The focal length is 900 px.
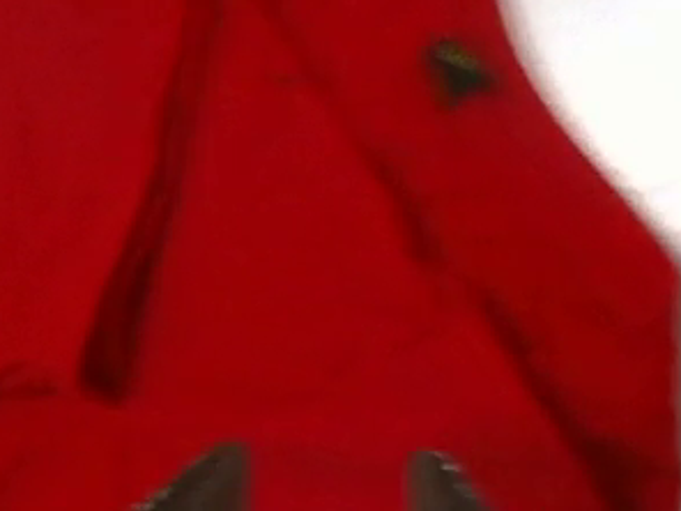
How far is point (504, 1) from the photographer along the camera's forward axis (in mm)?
224

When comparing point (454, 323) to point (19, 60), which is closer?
point (454, 323)

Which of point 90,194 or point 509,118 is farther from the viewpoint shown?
point 90,194

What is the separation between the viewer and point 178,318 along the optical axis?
25.6 cm

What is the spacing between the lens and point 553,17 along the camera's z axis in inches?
8.54

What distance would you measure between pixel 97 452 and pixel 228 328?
56 millimetres

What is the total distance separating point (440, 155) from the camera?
0.228m

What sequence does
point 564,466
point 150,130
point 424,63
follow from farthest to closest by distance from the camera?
1. point 150,130
2. point 424,63
3. point 564,466

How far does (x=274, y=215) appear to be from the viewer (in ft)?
0.816

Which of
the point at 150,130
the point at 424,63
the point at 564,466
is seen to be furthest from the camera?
the point at 150,130

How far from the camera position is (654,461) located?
0.624ft

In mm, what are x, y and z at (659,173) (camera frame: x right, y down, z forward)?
(70, -18, 201)

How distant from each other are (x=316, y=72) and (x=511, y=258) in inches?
3.05

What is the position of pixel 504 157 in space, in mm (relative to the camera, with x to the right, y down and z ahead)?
(39, -23, 219)

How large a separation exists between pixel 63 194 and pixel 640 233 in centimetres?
17.4

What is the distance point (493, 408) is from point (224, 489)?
98mm

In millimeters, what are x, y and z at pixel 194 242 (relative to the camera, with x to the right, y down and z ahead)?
(-41, -3, 259)

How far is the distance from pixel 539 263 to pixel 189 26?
0.128 meters

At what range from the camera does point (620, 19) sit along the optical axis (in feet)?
0.684

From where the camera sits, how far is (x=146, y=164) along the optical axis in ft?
0.879

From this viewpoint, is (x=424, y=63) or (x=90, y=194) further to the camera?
(x=90, y=194)

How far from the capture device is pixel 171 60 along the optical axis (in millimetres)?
271

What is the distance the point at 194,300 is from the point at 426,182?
0.244 ft
